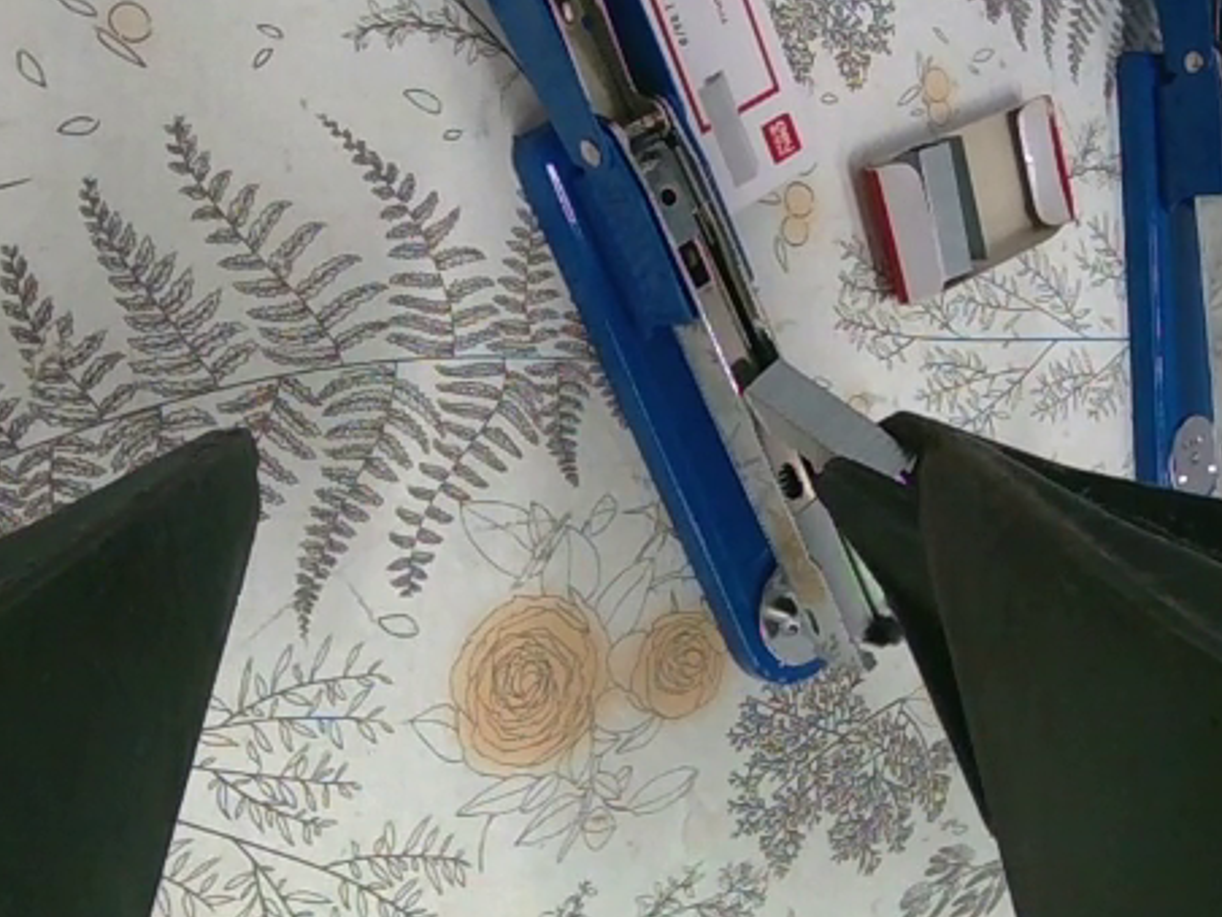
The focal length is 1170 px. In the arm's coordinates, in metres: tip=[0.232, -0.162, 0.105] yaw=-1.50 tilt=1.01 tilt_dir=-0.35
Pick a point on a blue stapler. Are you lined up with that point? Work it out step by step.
Blue stapler: at (1212, 401)
Where the gripper would land, going straight down: (332, 411)
Error right in the picture ≈ 0.279 m
Error up in the picture ≈ -0.007 m
Picture right, in the arm's axes = (cos(yaw), sin(yaw)) = (cos(-1.50), sin(-1.50)) = (0.071, -0.997)
Picture up, in the arm's axes = (-sin(yaw), cos(yaw)) = (0.997, 0.071)
Move = error right · picture right + error up · picture up = 0.279 · (0.071, -0.997) + (-0.007) · (0.997, 0.071) = (0.013, -0.279) m
Target = tip + move = (0.232, -0.162) + (0.013, -0.279) = (0.245, -0.441) m
Distance to move = √(0.013² + (-0.279)²) = 0.279 m
Lined up (within 0.02 m)? 0.279 ≥ 0.02, so no
